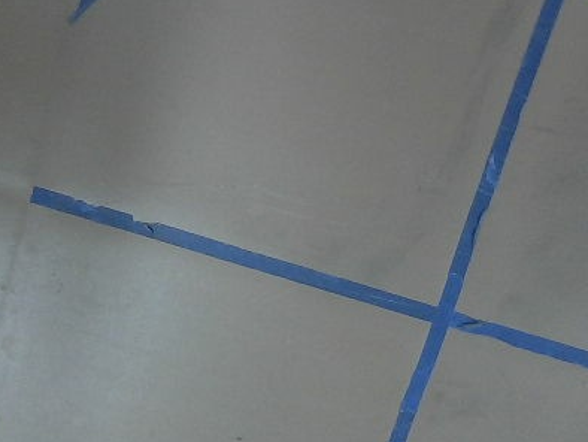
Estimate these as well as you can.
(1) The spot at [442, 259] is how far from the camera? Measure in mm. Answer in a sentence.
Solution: The camera sees the spot at [442, 259] at a depth of 397 mm.
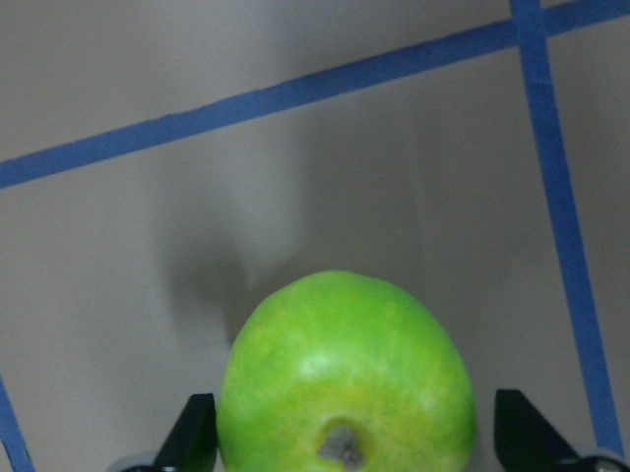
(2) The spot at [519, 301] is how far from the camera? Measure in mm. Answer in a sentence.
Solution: The camera sees the spot at [519, 301] at a depth of 181 mm.
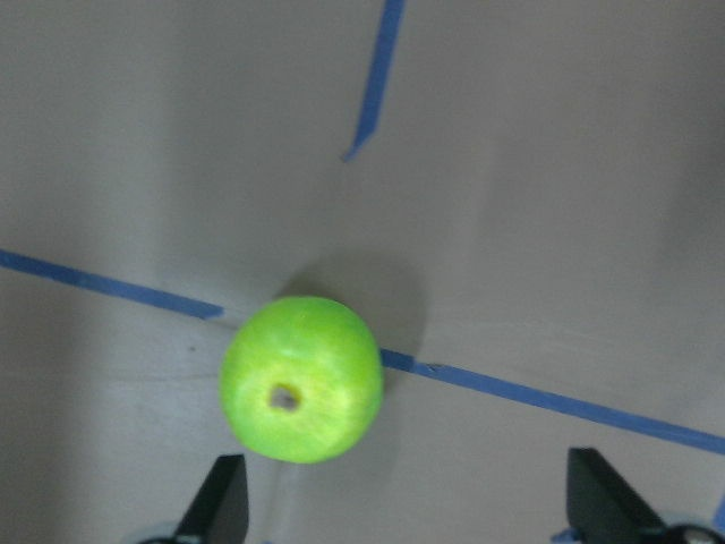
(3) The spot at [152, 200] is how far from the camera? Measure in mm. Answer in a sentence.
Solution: The camera sees the spot at [152, 200] at a depth of 285 mm.
